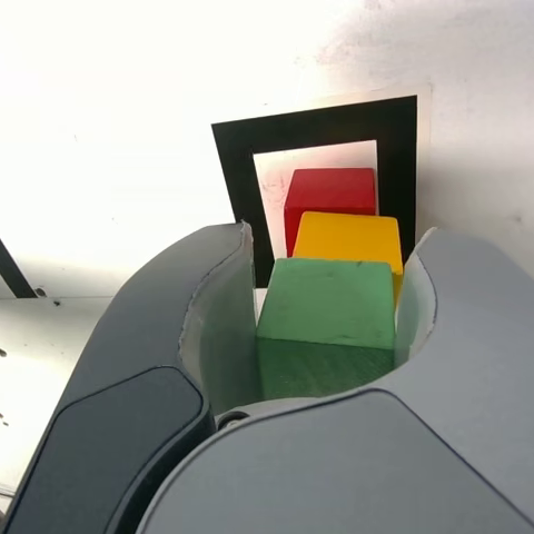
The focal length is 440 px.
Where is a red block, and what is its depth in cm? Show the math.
Pixel: (318, 189)
Endpoints: (284, 213), (375, 210)
Apparent size = √((375 − 284)² + (213 − 210)²) = 91 px
Physical size ≈ 3.9 cm
Depth = focal length × physical size / apparent size = 440 × 3.9 / 91 = 18.9 cm
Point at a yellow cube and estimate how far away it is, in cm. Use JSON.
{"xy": [328, 236], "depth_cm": 17.3}
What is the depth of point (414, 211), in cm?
22.4
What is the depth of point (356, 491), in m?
0.051
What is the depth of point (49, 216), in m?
0.276
